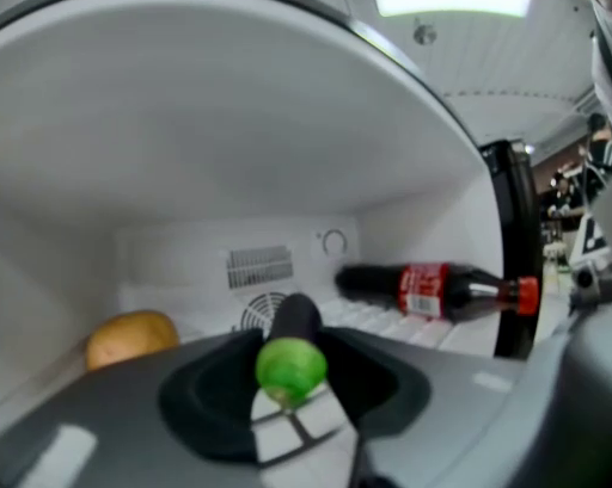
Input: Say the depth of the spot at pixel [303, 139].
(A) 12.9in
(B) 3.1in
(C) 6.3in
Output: (B) 3.1in
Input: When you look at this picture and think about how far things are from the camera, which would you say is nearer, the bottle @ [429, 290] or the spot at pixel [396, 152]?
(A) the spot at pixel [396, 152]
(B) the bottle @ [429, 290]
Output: (A) the spot at pixel [396, 152]
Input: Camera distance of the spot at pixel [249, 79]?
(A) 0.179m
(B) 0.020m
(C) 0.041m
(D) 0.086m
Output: (C) 0.041m
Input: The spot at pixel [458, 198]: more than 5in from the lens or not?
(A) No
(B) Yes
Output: (B) Yes
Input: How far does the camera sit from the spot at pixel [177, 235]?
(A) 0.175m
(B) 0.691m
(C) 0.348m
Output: (A) 0.175m
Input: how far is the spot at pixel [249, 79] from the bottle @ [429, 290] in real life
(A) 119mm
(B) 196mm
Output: (B) 196mm
